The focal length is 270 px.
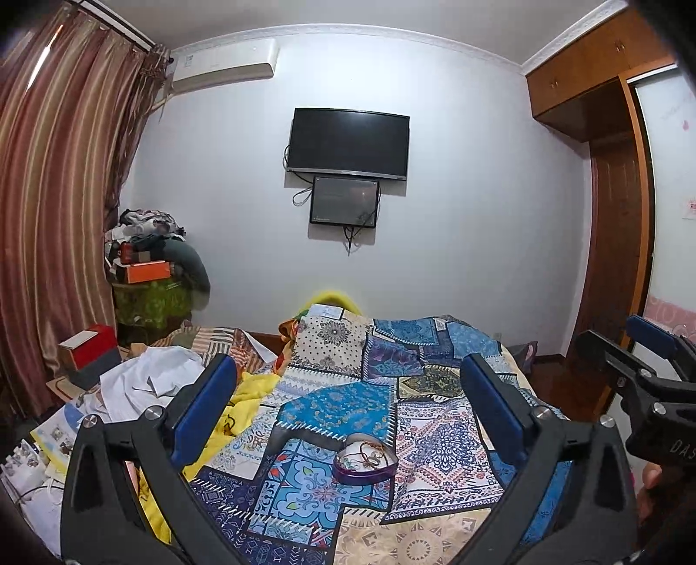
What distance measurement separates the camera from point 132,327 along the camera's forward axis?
1.272 m

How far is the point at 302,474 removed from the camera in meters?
0.326

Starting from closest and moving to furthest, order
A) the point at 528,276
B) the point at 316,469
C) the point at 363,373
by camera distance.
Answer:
the point at 316,469, the point at 363,373, the point at 528,276

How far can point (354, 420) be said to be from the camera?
0.475 metres

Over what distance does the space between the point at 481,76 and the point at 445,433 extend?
2.255 meters

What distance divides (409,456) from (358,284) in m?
1.356

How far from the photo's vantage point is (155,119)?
1.447 metres

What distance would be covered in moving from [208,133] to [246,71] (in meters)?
0.525

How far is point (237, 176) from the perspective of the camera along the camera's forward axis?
156.6 centimetres

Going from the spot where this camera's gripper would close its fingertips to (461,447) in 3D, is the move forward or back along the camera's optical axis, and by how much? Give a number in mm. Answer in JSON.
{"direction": "forward", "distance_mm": 219}

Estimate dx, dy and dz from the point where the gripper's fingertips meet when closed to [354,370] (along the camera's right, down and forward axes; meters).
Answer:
(0.016, 0.233, 0.627)

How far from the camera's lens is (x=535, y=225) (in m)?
1.624

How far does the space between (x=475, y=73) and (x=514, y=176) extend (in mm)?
870

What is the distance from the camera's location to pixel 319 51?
4.543 feet

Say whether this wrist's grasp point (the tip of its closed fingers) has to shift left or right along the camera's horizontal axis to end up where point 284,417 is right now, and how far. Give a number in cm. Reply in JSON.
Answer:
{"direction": "left", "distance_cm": 12.3}

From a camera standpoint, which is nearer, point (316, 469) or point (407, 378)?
point (316, 469)

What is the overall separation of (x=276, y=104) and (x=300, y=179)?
0.592 meters

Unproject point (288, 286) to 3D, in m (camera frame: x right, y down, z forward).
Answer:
(-0.395, 0.042, 1.706)

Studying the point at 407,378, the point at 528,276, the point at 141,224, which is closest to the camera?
the point at 407,378

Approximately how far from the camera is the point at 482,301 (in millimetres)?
1735

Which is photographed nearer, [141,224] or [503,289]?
[141,224]

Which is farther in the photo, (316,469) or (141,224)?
(141,224)

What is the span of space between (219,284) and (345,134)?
1294 mm

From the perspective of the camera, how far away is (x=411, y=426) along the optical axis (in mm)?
464

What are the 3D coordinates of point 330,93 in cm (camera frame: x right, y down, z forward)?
(-12.4, -124.2, 146.2)

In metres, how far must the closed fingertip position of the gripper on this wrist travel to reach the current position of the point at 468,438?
0.397

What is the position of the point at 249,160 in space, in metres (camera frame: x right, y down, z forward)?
(-0.658, -0.791, 1.547)
